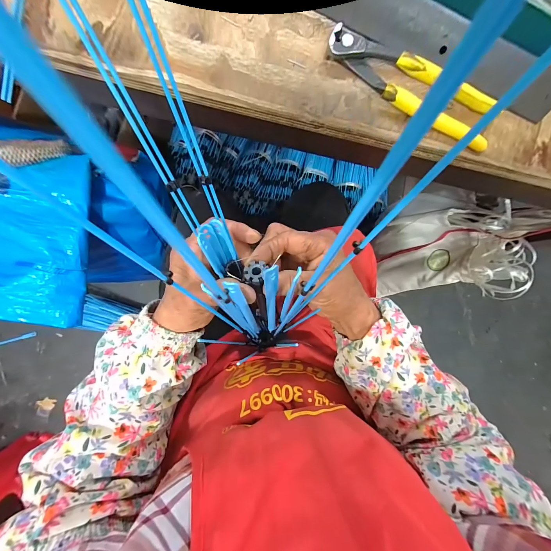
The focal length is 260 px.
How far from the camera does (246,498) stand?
181 mm

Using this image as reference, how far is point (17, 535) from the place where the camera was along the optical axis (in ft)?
0.636

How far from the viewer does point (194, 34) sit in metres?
0.218

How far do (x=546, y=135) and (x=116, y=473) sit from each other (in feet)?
1.686

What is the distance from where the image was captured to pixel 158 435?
278mm

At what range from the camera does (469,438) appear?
0.835 ft

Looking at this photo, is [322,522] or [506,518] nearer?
[322,522]

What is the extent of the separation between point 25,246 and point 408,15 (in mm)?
547

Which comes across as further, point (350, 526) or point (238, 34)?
point (238, 34)

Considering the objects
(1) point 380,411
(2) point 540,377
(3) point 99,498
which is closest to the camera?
(3) point 99,498

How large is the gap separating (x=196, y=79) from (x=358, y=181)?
2.397 ft

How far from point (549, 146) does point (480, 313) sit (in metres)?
1.080

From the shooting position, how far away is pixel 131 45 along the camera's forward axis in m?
0.210

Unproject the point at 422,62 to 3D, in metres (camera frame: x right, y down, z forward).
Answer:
(0.128, -0.185, 0.223)

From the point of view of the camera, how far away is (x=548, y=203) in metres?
0.304

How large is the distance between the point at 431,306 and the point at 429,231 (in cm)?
61.4

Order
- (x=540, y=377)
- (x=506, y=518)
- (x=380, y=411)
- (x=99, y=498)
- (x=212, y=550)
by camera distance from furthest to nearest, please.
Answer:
1. (x=540, y=377)
2. (x=380, y=411)
3. (x=99, y=498)
4. (x=506, y=518)
5. (x=212, y=550)

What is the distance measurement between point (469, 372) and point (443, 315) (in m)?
0.284

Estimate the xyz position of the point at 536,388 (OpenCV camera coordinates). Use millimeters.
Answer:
(1158, 501, 1140)

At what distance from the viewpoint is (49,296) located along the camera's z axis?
406 mm

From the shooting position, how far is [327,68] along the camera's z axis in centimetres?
23.1

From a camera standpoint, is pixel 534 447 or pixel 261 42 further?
pixel 534 447

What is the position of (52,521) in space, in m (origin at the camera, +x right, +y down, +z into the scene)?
(-0.174, 0.192, 0.200)
